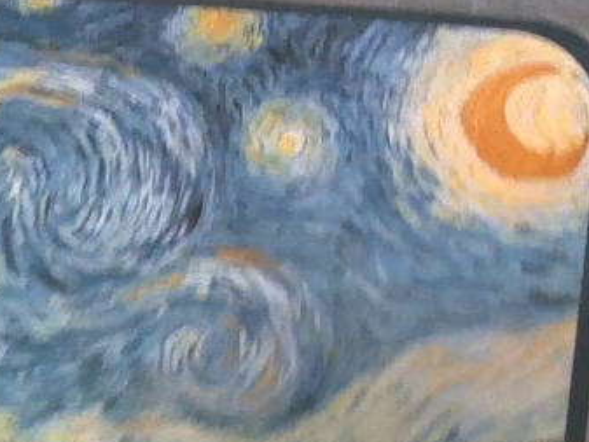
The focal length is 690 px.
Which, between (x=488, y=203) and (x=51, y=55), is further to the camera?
(x=51, y=55)

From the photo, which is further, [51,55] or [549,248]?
[51,55]

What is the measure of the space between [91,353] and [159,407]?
1.4cm

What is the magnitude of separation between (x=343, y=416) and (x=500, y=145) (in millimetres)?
46

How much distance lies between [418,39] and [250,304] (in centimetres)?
5.0

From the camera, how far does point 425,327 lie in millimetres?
95

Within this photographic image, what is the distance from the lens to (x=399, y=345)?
0.312 feet

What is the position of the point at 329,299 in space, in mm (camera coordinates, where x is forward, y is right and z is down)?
(99, 5, 12)

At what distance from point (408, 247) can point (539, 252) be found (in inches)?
0.74

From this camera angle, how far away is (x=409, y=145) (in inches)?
4.12

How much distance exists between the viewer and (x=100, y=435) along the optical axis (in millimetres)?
100

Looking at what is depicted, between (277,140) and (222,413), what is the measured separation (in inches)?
1.68

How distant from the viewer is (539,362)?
0.09 m

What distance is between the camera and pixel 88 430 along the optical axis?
10.1 cm

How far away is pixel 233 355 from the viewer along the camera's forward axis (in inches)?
3.93

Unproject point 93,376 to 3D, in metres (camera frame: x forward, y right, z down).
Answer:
(0.104, -0.030, 0.023)

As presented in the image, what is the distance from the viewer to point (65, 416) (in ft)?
0.34

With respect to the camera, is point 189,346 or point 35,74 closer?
point 189,346

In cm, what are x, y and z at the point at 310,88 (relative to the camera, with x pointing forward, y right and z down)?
(11.2, 0.3, -2.1)

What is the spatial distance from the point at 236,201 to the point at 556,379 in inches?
2.13

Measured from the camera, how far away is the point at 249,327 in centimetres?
10.1
